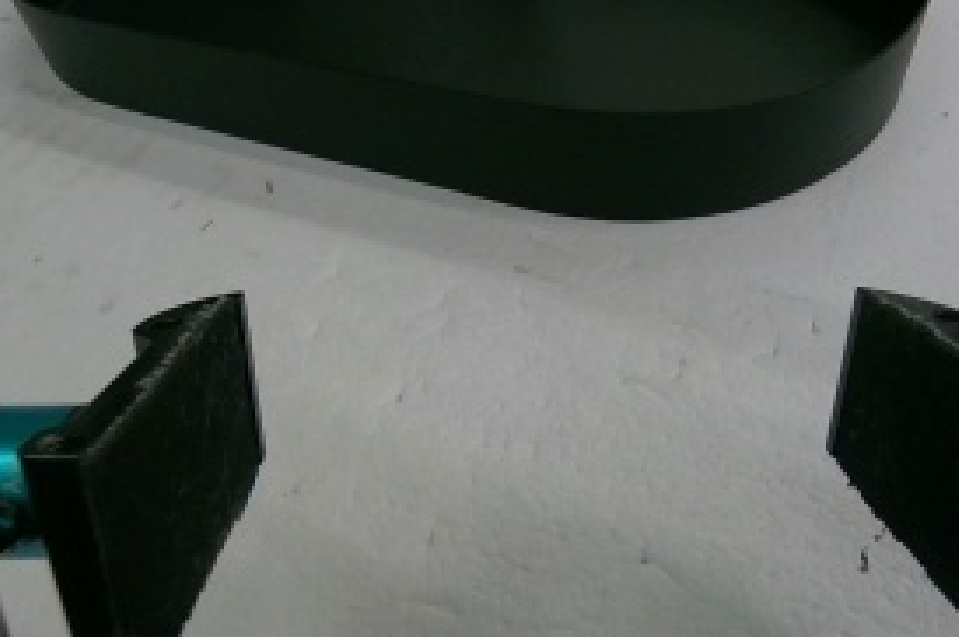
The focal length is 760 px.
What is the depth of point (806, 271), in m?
0.167
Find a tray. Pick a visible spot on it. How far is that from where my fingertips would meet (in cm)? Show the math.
Where the fingertips would meet: pixel (545, 421), depth ≈ 11.2 cm
Tray: pixel (481, 64), depth ≈ 23.2 cm
Forward = object depth - fingertip depth = 23.2 - 11.2 = 12.0 cm
Right of the fingertips ≈ -1.0 cm
Down from the fingertips ≈ -10.2 cm
Straight-line distance = sqrt(forward^2 + right^2 + down^2) = sqrt(12.0^2 + (-1.0)^2 + (-10.2)^2) = 15.8 cm
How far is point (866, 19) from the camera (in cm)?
22.4
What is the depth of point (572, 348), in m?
0.159
